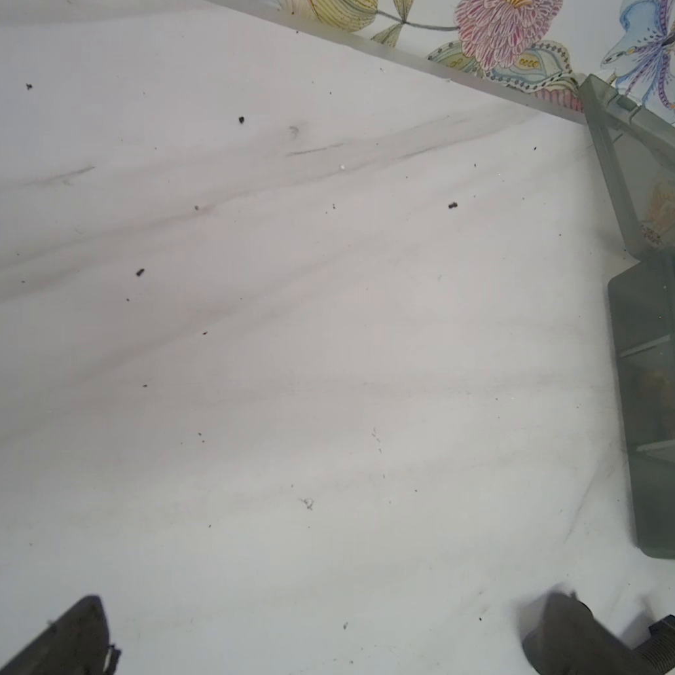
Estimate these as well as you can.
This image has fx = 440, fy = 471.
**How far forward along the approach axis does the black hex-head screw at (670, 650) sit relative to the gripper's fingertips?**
0.089 metres

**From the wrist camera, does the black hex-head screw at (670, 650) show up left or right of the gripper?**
right

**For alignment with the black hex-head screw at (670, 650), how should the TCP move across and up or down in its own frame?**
right by 0.190 metres and down by 0.151 metres

